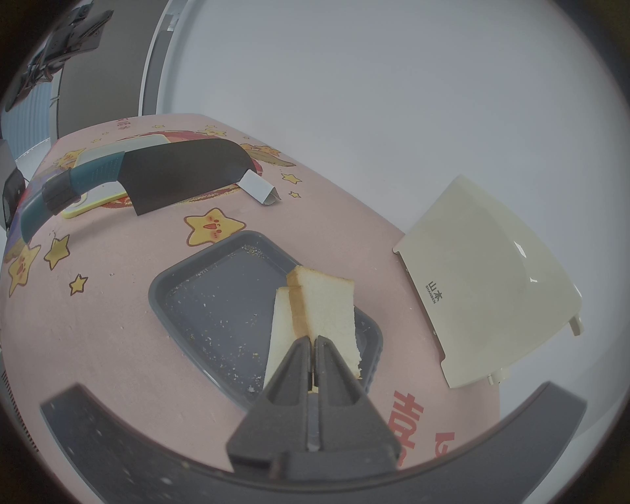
Query: the depth at the small white card located at (263, 190)? Tell me briefly.
Result: That's 204 mm.
Query: Estimate the distance between the camera and the dark grey tray located at (213, 295). Tell me briefly.
Result: Its depth is about 110 mm.
Query: Tell me the distance from the camera to point (234, 349). Tell me briefly.
Result: That's 92 mm.
Query: So how far away from us is point (381, 336) in this picture? Tell me briefly.
Result: Approximately 130 mm.
Query: point (467, 188) further than 100 mm from cam
Return a boolean.
Result: true
Query: I need to know which of point (440, 243) and point (449, 363) is farther from the camera. Tell me briefly.
Result: That's point (440, 243).
Query: Which is closer to where the photo was taken from, point (291, 261) or point (375, 197)? Tell me briefly.
Result: Point (291, 261) is closest.
